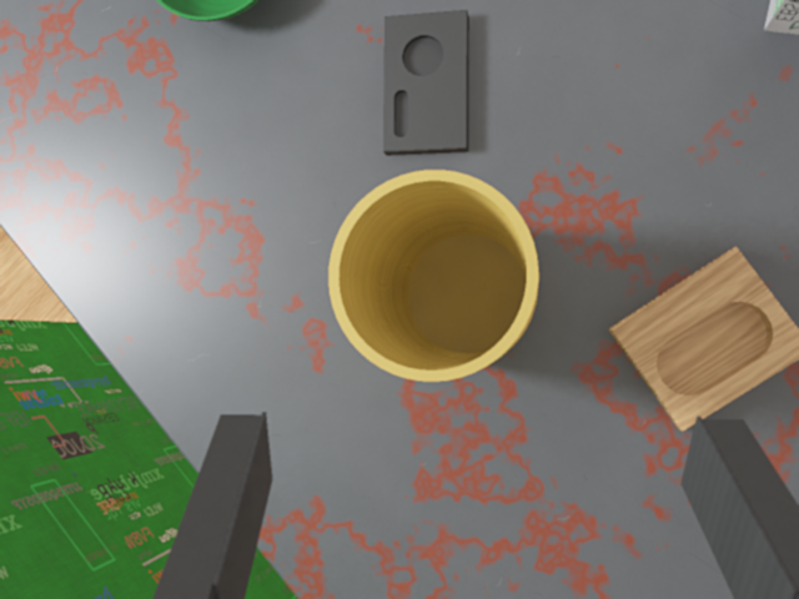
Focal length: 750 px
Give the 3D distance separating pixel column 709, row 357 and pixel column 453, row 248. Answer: 0.137 m
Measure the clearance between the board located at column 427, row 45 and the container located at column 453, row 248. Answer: 0.040 m
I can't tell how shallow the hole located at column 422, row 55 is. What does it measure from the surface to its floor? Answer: 0.004 m
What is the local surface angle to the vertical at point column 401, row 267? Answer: 3 degrees
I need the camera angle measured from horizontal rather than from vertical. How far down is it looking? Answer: 78 degrees
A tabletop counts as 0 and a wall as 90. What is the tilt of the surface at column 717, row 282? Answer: 0 degrees
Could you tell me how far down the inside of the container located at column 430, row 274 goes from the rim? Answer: 0.115 m
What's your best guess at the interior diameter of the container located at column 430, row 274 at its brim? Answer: 0.071 m
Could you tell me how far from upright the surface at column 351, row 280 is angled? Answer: 1 degree
